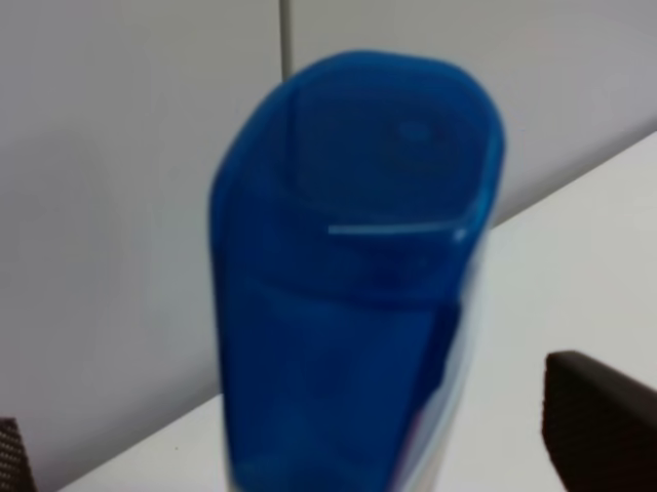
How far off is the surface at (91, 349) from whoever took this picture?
22.2 cm
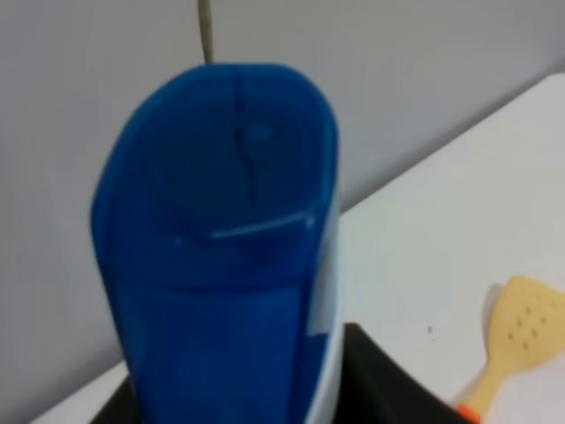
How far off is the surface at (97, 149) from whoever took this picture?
24.6 cm
